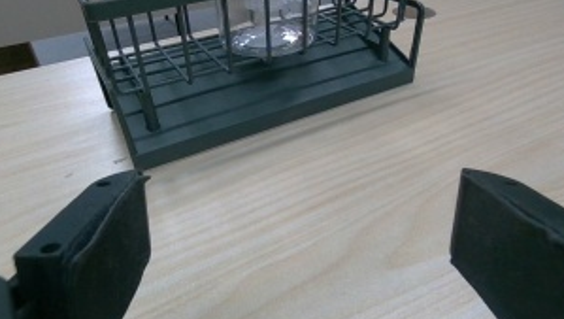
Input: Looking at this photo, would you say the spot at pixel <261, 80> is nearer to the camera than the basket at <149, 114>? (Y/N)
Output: N.
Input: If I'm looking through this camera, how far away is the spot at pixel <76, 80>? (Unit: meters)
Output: Maybe 0.371 meters.
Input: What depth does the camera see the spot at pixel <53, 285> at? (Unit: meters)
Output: Its depth is about 0.063 meters.
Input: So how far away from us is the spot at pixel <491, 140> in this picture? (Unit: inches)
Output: Around 10.9 inches.
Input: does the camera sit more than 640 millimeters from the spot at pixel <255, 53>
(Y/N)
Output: N.
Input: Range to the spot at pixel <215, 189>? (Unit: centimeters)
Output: About 24.4 centimeters.
